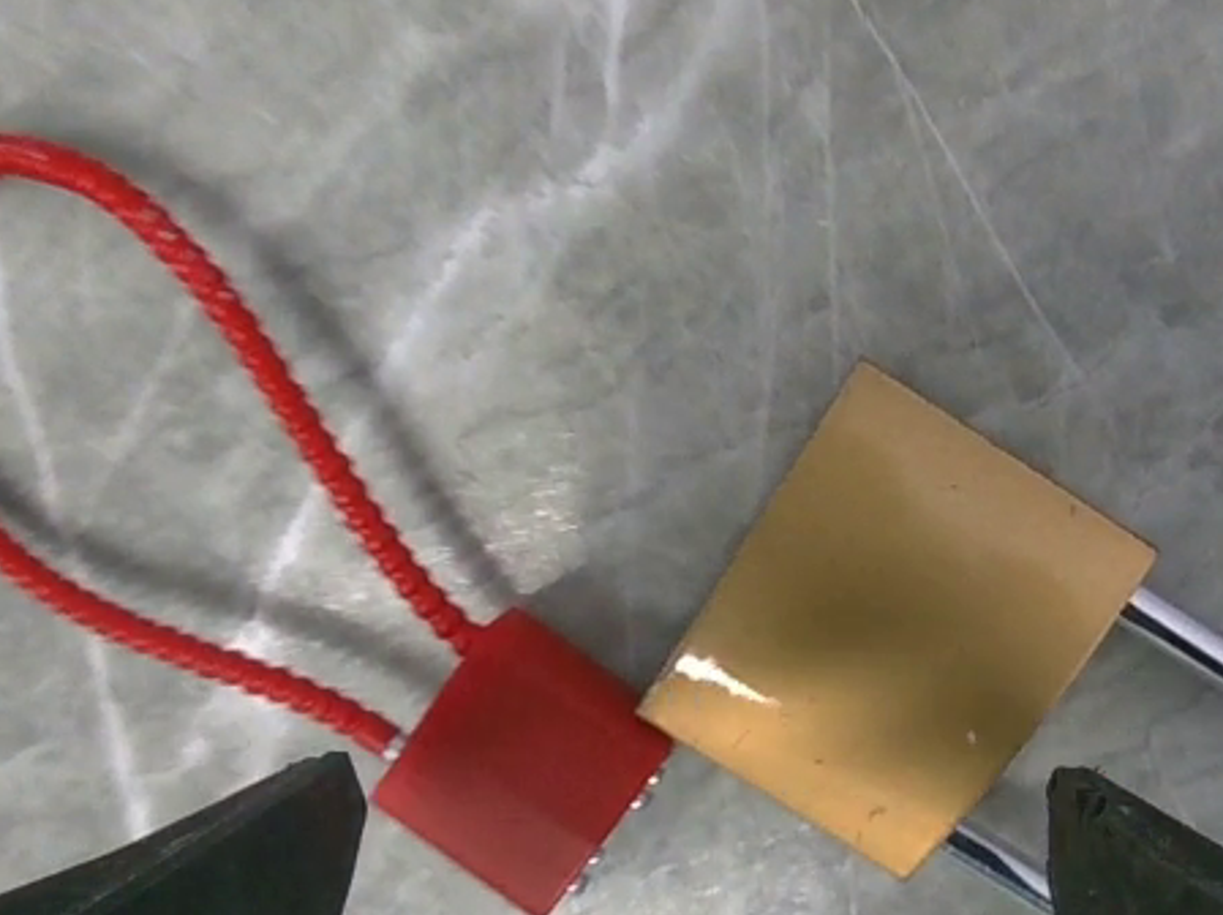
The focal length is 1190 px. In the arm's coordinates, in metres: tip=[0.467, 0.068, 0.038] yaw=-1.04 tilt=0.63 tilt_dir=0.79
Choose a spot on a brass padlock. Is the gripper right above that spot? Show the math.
Brass padlock: at (897, 660)
Going straight down, the gripper lands at: (710, 755)
Gap right in the picture: about 0.025 m
Gap up in the picture: about 0.014 m
Picture right, in the arm's axes = (cos(yaw), sin(yaw)) = (cos(-1.04), sin(-1.04)) = (0.506, -0.862)
Picture up, in the arm's axes = (-sin(yaw), cos(yaw)) = (0.862, 0.506)
Move = gap right * picture right + gap up * picture up = 0.025 * (0.506, -0.862) + 0.014 * (0.862, 0.506) = (0.025, -0.014) m
Goal = tip + move = (0.467, 0.068) + (0.025, -0.014) = (0.492, 0.054) m
Distance to move = sqrt(0.025^2 + (-0.014)^2) = 0.029 m
Lined up (within 0.02 m)? 0.029 >= 0.02, so no
